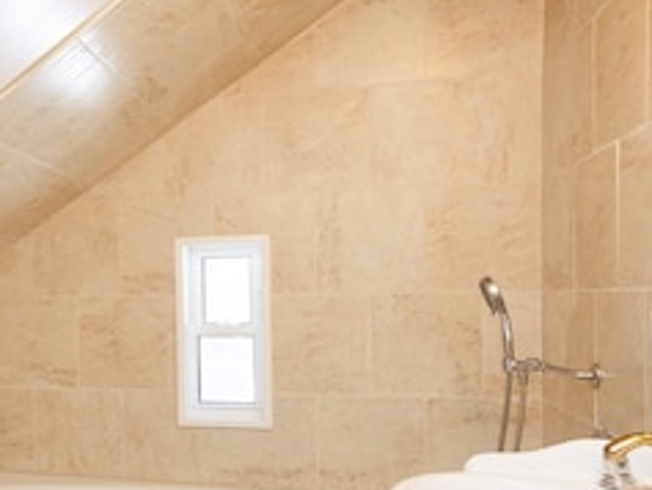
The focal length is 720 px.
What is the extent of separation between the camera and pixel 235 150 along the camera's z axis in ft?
8.96

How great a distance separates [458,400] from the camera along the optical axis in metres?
2.70

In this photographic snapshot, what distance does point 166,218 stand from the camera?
107 inches

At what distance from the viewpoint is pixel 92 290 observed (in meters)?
2.70

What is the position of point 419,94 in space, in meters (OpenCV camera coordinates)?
(0.27, -0.51, 2.75)

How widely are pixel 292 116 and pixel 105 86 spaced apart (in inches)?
33.0

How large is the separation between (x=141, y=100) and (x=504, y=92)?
4.04 feet

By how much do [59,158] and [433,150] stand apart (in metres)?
1.29

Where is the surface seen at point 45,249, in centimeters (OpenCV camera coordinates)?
(-111, 1, 270)

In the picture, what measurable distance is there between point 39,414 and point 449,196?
173cm

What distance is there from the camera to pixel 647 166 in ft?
6.16

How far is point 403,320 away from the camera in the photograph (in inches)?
107

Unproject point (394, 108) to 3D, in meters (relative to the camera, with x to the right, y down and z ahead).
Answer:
(0.19, -0.47, 2.75)

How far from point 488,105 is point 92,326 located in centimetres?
161

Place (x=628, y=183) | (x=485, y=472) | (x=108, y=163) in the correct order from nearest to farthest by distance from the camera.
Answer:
(x=485, y=472)
(x=628, y=183)
(x=108, y=163)

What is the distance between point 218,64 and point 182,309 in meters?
0.89

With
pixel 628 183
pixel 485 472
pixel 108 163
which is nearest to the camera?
pixel 485 472

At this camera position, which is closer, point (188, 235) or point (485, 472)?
point (485, 472)

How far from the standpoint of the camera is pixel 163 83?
2.32 meters

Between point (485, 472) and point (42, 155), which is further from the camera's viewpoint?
point (42, 155)

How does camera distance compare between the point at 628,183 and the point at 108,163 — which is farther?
the point at 108,163

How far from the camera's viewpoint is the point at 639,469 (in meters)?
1.57

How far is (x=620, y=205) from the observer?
2.03 metres
